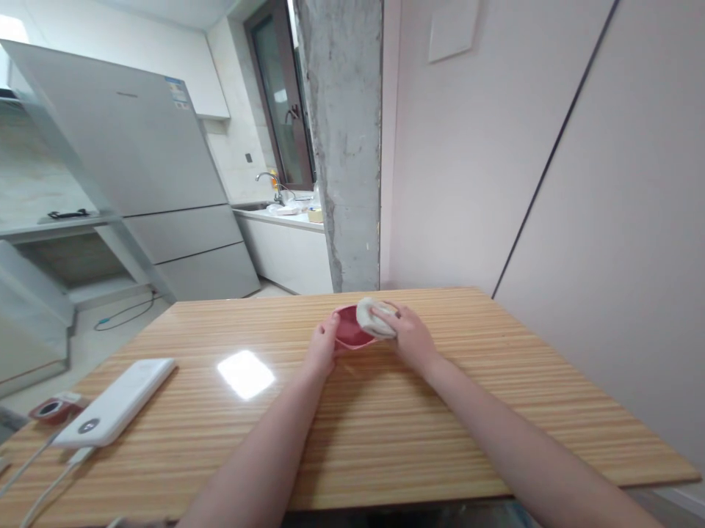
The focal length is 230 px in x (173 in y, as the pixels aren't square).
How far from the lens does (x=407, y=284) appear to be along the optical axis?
2.781ft

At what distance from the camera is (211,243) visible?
4.777ft

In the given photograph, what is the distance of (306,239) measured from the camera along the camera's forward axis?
136.9 cm

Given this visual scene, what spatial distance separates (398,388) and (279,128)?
8.110ft

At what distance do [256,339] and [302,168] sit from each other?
78.62 inches

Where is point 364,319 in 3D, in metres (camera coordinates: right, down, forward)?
(0.019, 0.118, 0.368)

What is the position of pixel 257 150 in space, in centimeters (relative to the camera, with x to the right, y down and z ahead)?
(-82.1, -130.0, 192.9)

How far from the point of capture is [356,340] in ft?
1.44

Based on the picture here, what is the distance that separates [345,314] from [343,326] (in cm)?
3.3

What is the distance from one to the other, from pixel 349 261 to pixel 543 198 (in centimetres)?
62.6

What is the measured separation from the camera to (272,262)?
1.72m

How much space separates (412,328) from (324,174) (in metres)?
0.69

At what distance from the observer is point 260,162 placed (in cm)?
199.5

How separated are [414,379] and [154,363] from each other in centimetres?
47.1

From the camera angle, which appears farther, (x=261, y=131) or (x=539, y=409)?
(x=261, y=131)

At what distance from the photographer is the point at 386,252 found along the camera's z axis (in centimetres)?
82.9

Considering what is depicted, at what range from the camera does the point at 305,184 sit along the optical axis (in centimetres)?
203.2

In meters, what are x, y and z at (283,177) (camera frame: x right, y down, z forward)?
(-0.611, -1.016, 1.996)

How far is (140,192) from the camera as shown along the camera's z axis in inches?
44.50
